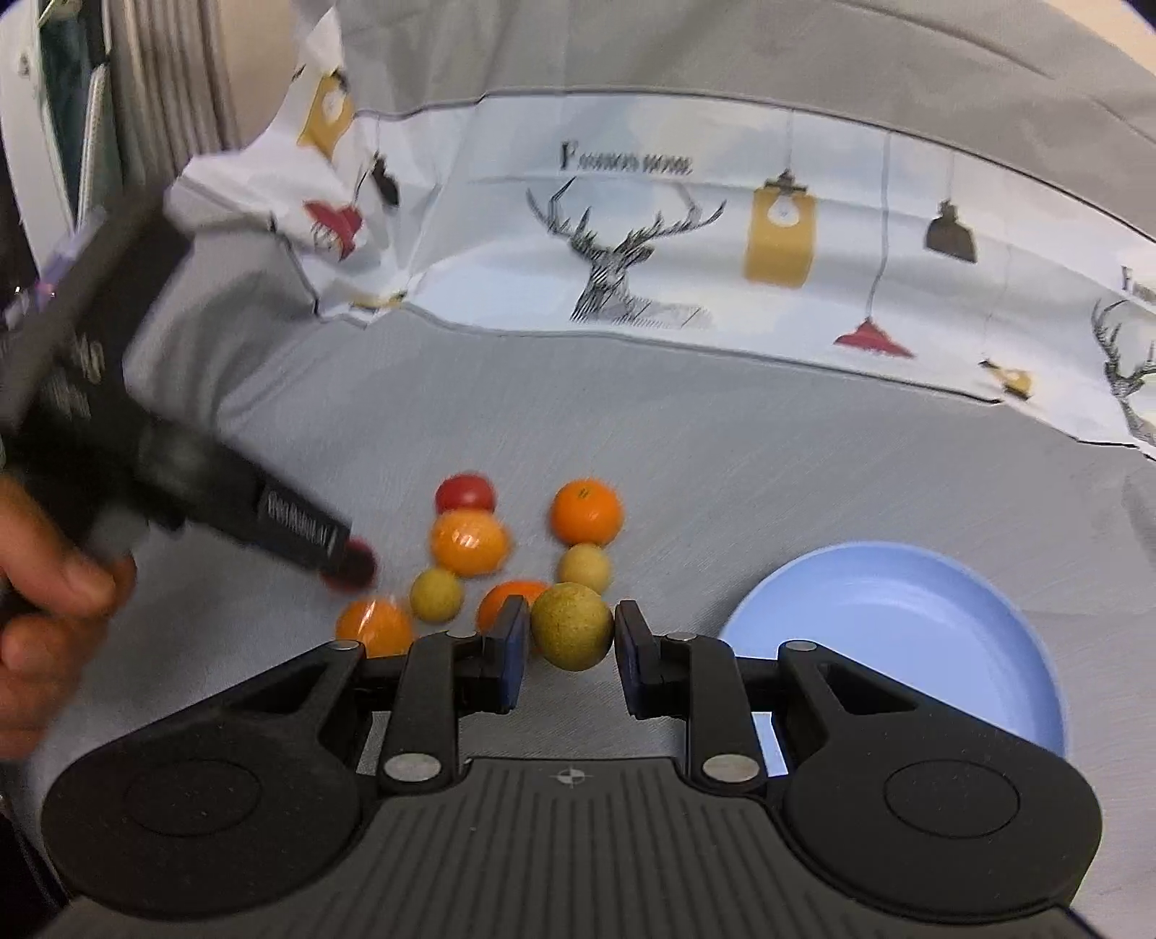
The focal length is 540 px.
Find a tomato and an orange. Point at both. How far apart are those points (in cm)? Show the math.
Tomato: pixel (467, 490), depth: about 29.4 cm
Orange: pixel (587, 510), depth: about 28.2 cm
Gap across the image: about 6.6 cm
Depth gap = 29.4 - 28.2 = 1.2 cm
Straight-line distance = sqrt(gap across the image^2 + depth gap^2) = sqrt(6.6^2 + 1.2^2) = 6.7 cm
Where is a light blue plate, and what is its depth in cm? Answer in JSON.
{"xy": [904, 611], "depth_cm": 24.1}
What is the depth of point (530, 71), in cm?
41.3
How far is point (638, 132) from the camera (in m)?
0.434
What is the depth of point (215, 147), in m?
0.665
